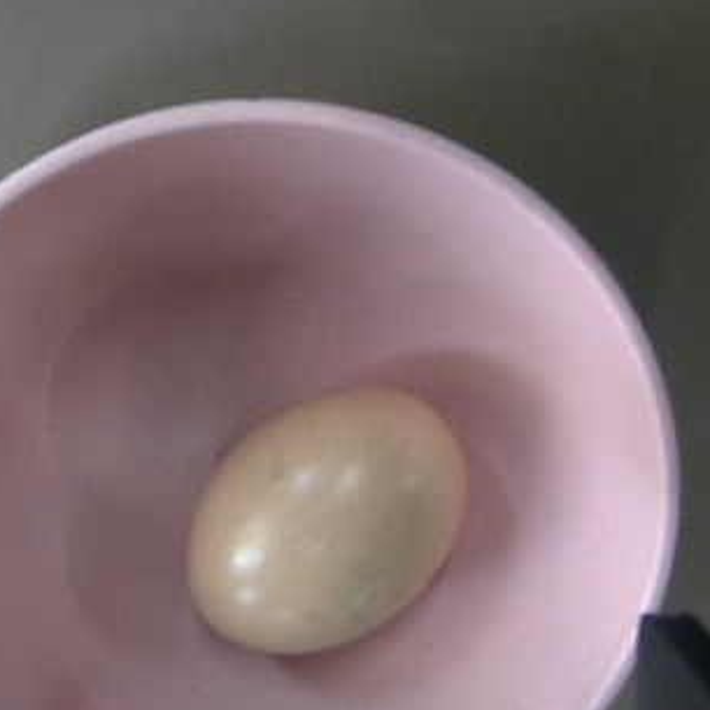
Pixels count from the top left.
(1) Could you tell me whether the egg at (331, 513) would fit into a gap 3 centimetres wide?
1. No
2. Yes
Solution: 1
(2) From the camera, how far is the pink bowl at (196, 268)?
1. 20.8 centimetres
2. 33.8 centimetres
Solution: 1
